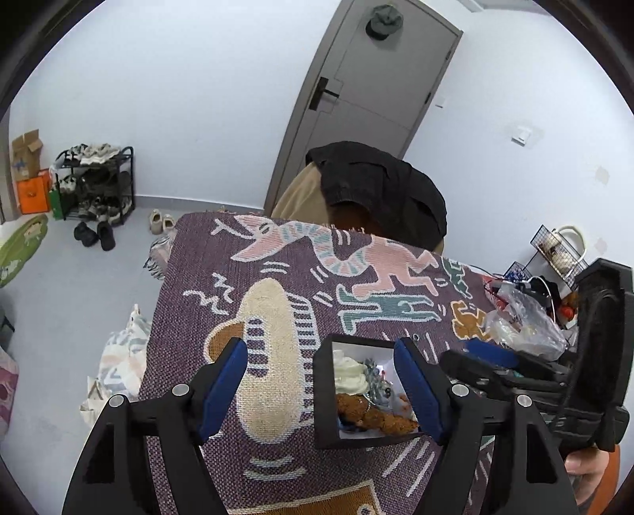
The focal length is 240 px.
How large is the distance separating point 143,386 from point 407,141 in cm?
194.9

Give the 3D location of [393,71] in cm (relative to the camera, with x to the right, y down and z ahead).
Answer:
(49.0, -134.8, 113.6)

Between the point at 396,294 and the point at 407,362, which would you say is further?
the point at 396,294

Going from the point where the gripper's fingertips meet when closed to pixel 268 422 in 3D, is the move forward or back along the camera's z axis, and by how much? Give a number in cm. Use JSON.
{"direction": "forward", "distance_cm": 8.0}

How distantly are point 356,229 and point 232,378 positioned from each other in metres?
0.646

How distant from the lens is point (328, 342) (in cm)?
24.5

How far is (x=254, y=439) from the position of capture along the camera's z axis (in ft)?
0.631

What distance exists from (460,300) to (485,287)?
19.8 cm

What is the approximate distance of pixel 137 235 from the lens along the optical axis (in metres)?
1.248

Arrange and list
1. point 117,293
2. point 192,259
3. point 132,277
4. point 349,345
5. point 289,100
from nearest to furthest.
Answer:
point 349,345 → point 192,259 → point 117,293 → point 132,277 → point 289,100

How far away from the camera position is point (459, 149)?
44.67 inches

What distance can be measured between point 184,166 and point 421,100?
67.69 inches

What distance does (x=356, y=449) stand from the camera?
214mm

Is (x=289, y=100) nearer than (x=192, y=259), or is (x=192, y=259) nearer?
(x=192, y=259)

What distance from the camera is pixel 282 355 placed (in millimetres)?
275

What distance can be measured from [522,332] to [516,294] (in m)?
0.149

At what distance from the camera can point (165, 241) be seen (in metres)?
0.352

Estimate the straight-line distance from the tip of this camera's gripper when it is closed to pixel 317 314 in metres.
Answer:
0.211

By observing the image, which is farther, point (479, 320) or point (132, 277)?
point (132, 277)

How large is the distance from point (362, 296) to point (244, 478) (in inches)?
12.59

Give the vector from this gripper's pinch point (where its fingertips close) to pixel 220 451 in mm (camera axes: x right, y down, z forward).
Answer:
(-92, 129, 40)

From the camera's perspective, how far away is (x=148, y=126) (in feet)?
3.418

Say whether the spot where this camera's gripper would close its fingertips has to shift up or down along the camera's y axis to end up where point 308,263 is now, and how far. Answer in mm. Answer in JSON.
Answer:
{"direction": "up", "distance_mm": 56}

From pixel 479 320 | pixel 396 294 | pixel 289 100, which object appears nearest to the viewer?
pixel 396 294

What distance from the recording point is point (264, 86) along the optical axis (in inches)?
43.55

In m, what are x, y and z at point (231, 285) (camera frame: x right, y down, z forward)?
(-0.122, 0.013, 0.323)

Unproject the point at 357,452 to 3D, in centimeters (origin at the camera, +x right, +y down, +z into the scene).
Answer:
(4.1, 19.2, 21.2)
